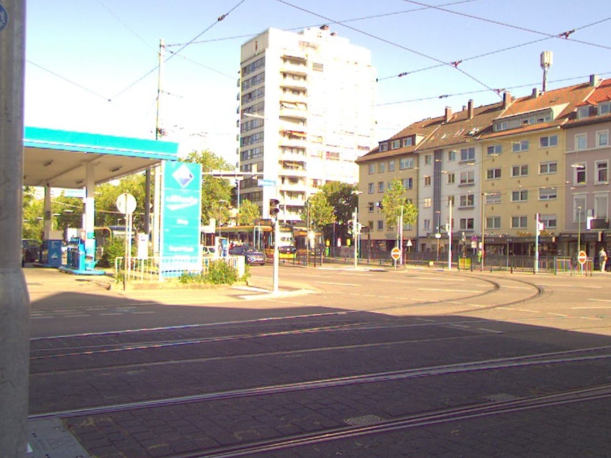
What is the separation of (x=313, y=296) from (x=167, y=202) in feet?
20.8

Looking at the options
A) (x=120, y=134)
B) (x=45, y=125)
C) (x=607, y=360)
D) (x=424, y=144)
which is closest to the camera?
(x=607, y=360)

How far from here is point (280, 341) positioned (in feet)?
27.2

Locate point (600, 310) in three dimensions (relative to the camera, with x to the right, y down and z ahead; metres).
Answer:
(6.32, 1.70, 13.46)

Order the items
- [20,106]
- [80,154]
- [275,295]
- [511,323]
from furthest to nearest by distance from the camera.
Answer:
[80,154]
[275,295]
[511,323]
[20,106]

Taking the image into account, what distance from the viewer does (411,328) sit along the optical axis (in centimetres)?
986

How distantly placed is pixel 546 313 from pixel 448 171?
67806 millimetres

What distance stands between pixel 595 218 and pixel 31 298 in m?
59.3

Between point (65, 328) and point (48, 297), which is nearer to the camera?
point (65, 328)

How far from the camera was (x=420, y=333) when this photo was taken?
937 cm

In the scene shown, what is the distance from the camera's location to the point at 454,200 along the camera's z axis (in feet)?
254

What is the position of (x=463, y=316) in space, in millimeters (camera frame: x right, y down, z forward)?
(2998, 1623, 11776)

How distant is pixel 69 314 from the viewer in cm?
1132

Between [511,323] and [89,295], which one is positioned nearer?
[511,323]

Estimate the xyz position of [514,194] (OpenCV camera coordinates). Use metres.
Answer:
(23.54, -3.71, 70.57)

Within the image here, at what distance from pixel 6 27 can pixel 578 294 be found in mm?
17938

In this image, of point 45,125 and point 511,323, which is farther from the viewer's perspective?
point 45,125

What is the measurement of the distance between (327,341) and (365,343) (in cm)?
52

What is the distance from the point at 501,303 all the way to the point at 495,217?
60.4 m

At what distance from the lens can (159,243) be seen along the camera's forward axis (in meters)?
19.3

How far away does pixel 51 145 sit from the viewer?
22015mm

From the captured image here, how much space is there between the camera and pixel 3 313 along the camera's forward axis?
11399 mm

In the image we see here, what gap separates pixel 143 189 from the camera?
3340cm
